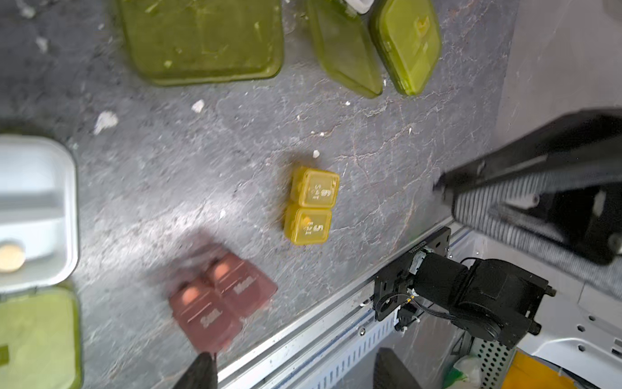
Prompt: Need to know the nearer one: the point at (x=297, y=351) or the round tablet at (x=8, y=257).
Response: round tablet at (x=8, y=257)

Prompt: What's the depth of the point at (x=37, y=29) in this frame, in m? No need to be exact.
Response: 0.13

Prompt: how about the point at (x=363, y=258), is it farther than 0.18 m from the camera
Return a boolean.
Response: True

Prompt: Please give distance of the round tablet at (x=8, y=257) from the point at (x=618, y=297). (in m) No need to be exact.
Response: 0.26

